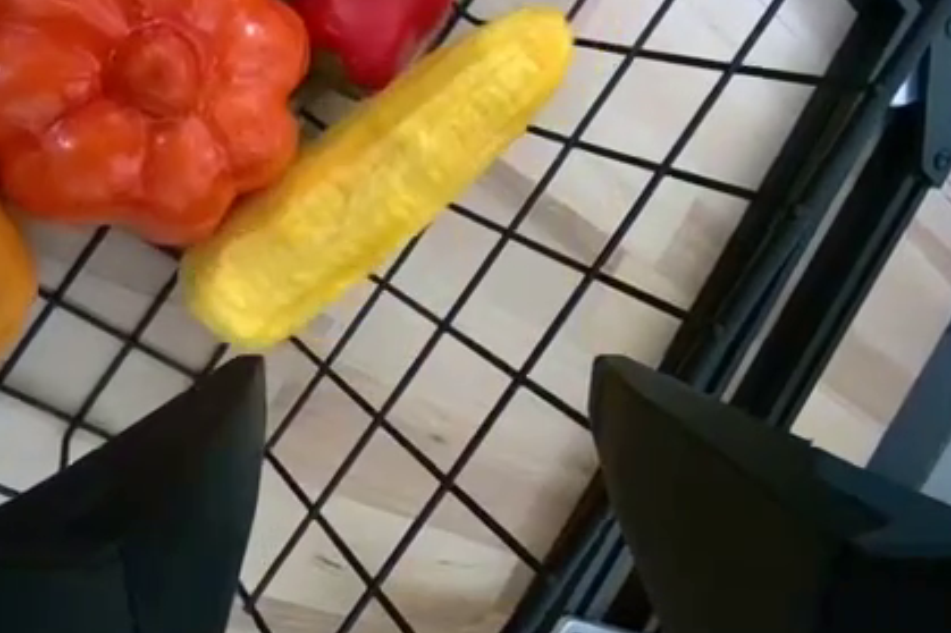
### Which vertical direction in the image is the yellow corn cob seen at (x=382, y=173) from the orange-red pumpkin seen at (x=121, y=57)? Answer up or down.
Down.

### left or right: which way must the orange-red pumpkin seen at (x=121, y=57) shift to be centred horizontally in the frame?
Right.

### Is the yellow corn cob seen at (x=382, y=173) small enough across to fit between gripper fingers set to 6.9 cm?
Yes.

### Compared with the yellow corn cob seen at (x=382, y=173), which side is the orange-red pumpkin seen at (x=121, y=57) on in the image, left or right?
Left.

